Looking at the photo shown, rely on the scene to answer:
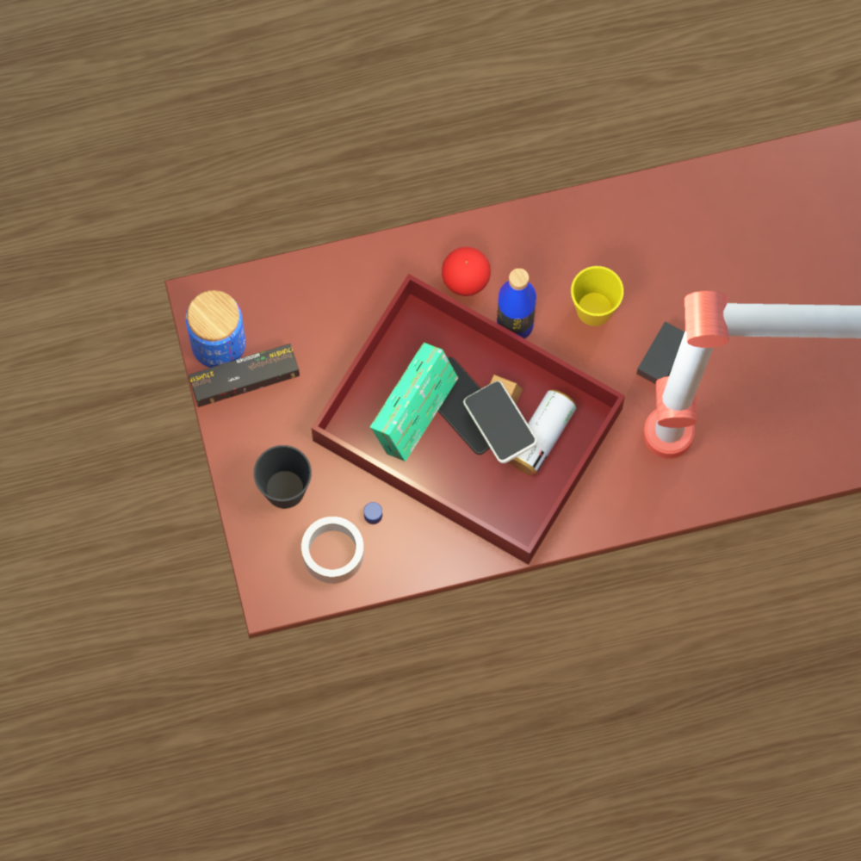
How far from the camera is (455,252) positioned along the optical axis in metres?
5.523

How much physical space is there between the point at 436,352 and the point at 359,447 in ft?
0.665

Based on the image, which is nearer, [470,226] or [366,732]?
[470,226]

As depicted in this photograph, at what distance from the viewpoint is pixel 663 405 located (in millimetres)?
5305

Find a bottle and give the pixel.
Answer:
(517, 304)

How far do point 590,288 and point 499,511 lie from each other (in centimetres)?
39.6

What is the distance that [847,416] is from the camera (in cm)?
551.3

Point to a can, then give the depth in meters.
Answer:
(545, 430), 5.448 meters

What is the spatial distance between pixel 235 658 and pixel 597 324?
117.3cm

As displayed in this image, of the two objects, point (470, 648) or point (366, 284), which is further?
point (470, 648)

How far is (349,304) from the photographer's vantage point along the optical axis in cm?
556.5

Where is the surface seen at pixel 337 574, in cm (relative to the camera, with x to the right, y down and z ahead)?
(-14.5, 22.6, 538.9)

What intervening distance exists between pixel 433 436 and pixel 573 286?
1.080 feet

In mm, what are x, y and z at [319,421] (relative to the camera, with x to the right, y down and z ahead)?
(-175, -14, 5431)

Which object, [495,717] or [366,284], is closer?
[366,284]

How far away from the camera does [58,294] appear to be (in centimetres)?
653.1

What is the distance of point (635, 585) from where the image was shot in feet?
20.909

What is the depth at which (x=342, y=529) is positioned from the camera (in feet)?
17.853

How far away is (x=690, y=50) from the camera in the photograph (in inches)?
262.72
